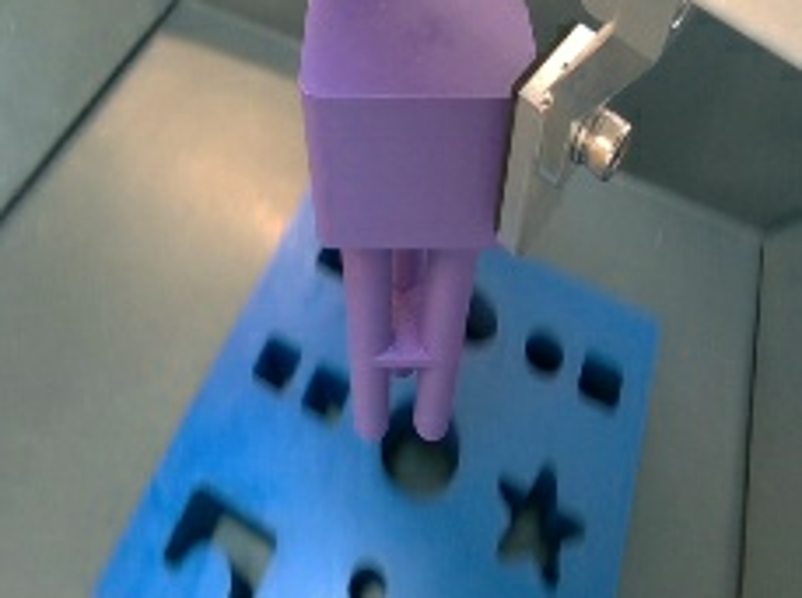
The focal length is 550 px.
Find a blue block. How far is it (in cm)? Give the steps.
Position in the image: (295, 571)
Edge pixels: (181, 428), (623, 538)
Apparent size = √((623 - 181)² + (538 - 428)²) = 455 px
Real size ≈ 23.3 cm
Depth = focal length · real size / apparent size = 550 · 23.3 / 455 = 28.2 cm
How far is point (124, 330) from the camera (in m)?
0.376
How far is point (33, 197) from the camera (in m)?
0.425
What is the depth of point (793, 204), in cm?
38.4
